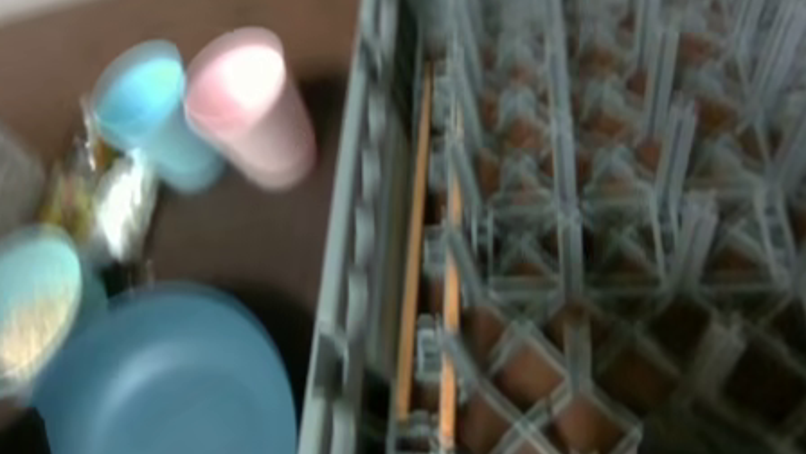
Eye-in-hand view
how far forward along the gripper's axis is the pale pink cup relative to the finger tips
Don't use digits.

thirty-five centimetres

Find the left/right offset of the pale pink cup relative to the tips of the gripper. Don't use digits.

seven centimetres left

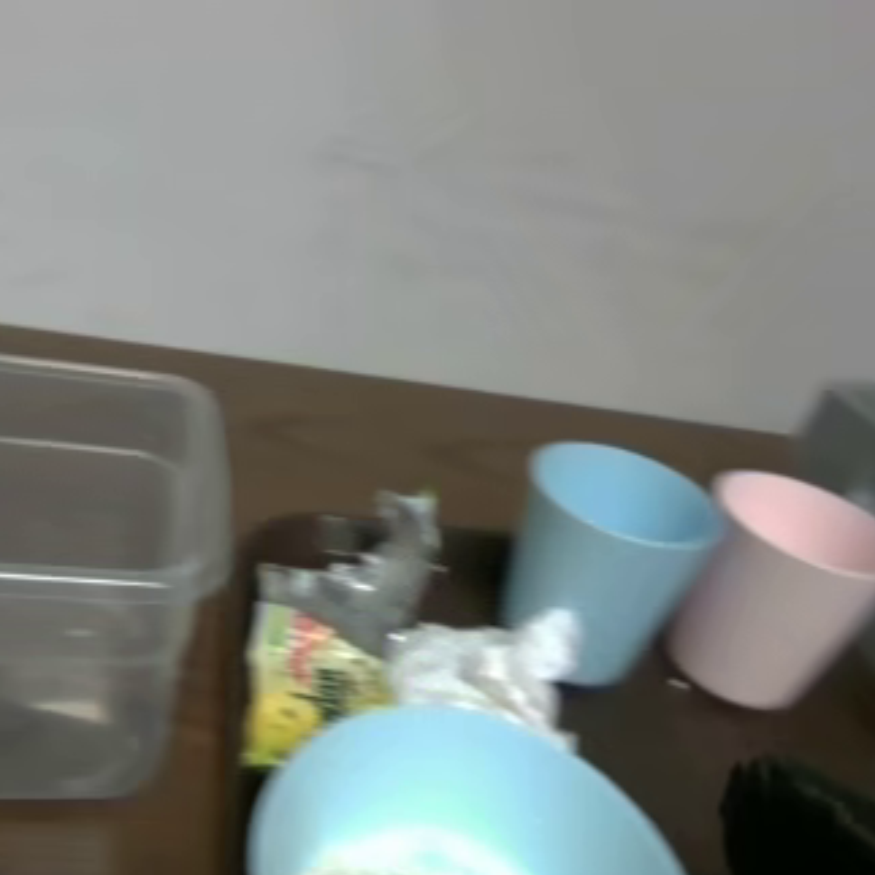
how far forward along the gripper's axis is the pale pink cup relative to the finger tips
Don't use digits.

twenty-one centimetres

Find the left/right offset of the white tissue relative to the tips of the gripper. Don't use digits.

seven centimetres right

